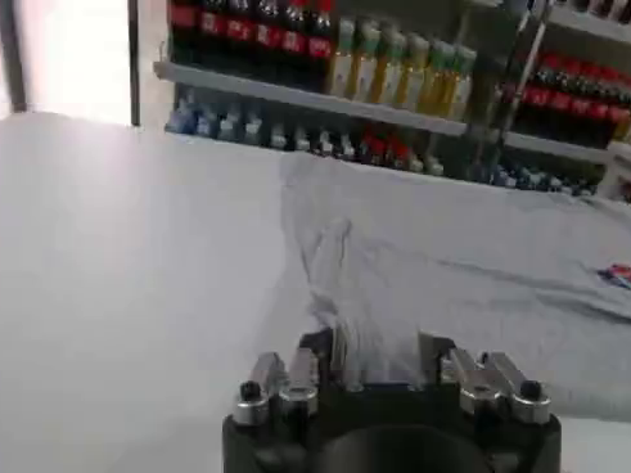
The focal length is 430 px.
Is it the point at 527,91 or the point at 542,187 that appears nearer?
the point at 527,91

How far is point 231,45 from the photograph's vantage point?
1.154 meters

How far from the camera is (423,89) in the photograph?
121.6 cm

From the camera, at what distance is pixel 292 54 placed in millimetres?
1162

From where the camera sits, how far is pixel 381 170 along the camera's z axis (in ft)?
1.652

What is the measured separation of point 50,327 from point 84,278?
0.041m

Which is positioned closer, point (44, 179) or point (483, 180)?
point (44, 179)

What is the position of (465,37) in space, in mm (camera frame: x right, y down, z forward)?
(533, -702, 1461)

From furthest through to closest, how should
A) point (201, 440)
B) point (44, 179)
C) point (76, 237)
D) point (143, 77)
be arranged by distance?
point (143, 77), point (44, 179), point (76, 237), point (201, 440)

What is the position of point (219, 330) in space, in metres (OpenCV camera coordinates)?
(-0.050, 0.050, 0.227)

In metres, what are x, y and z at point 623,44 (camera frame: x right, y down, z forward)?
(1.139, -0.711, 1.469)

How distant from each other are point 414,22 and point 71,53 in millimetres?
1301

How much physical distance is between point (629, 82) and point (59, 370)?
160.8 centimetres

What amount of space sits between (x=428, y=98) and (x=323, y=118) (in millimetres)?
370

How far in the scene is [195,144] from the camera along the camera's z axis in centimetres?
47.0

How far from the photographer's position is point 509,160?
1487 mm

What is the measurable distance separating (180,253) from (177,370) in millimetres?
100

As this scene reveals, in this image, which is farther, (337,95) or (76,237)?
(337,95)

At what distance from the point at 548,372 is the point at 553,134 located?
130.8 cm

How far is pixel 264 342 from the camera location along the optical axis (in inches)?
8.84

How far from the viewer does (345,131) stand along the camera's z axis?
4.693ft

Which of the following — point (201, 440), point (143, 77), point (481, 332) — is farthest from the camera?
point (143, 77)

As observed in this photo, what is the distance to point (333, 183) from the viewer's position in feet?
1.438
